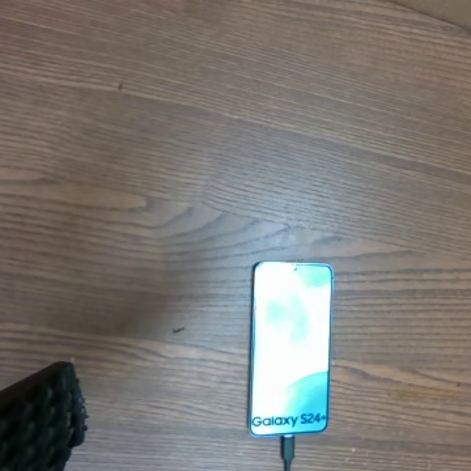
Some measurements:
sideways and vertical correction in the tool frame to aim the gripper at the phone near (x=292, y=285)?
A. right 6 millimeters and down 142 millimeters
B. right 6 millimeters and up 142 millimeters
A

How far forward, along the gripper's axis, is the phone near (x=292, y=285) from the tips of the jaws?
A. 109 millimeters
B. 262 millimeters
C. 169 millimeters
B

